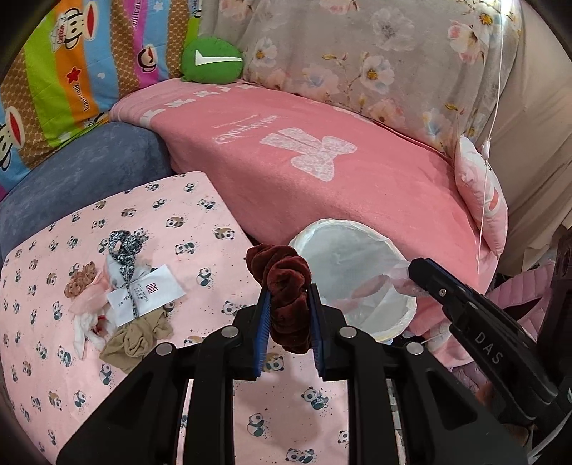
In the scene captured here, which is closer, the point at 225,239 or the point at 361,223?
the point at 225,239

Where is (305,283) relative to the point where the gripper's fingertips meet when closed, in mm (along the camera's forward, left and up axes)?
(-15, -8, 9)

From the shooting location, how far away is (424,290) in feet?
0.427

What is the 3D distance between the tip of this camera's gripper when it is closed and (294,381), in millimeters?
187

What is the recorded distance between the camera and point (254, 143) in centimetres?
51.1

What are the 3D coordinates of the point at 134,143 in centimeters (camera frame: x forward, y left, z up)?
(54.4, 51.8, 30.1)

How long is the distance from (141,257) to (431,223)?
2.032 feet

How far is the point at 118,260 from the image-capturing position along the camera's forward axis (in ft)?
0.747

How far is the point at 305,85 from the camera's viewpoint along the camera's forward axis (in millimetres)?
892

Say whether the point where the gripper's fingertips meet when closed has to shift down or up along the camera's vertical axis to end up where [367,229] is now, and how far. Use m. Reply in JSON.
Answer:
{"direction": "up", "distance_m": 0.045}

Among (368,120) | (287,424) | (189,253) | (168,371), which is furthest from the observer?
(368,120)

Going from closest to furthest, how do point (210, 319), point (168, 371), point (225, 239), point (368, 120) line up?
point (168, 371) → point (210, 319) → point (225, 239) → point (368, 120)

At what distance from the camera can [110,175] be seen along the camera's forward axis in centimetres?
48.4

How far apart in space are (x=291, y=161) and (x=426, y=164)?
0.564 meters

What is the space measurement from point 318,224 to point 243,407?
1.059 feet

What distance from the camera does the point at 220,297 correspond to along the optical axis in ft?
0.969

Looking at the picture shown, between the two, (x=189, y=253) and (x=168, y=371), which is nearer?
(x=168, y=371)

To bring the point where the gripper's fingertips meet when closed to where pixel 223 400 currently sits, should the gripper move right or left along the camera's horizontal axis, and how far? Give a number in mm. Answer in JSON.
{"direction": "left", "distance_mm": 18}

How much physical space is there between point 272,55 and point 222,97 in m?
0.382

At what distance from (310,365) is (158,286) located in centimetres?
23.3

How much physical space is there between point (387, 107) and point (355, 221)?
69.2 cm

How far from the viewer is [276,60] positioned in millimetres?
834

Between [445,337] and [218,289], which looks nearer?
[218,289]

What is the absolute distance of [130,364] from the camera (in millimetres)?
187

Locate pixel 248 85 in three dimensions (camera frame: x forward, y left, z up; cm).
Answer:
(96.6, 22.9, 79.5)

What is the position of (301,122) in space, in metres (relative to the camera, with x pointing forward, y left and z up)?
(0.673, -0.033, 0.376)

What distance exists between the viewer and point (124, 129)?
1.906 ft
